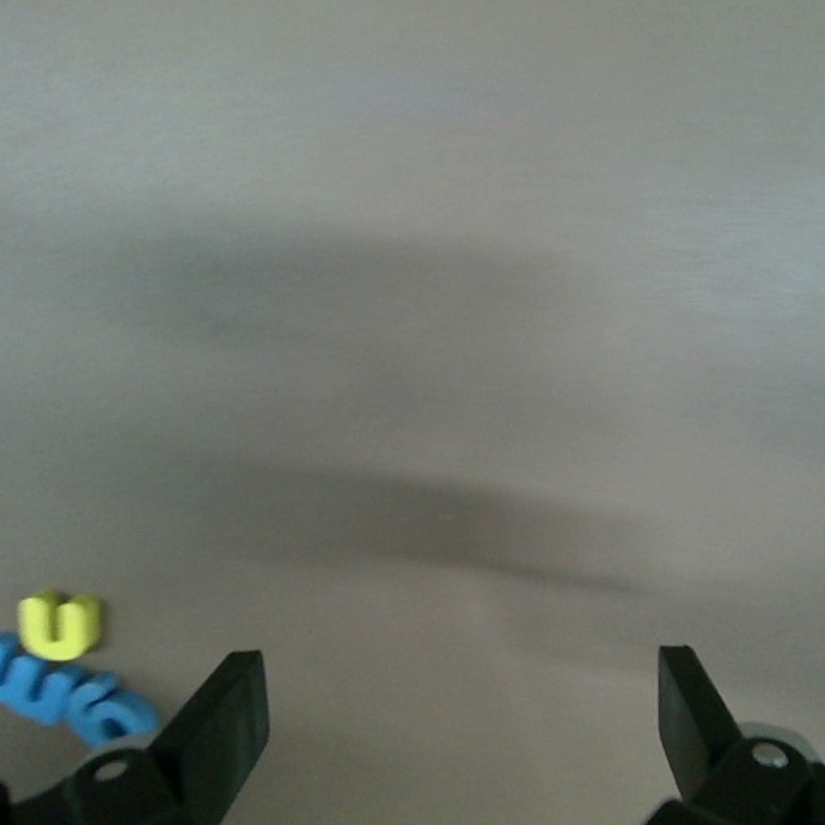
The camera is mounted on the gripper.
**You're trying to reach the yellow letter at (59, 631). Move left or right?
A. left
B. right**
A

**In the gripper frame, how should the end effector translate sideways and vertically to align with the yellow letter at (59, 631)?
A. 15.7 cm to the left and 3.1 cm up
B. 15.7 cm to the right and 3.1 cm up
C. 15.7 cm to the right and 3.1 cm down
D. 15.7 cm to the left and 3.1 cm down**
D

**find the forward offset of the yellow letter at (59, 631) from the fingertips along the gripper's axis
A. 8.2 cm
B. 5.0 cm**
A

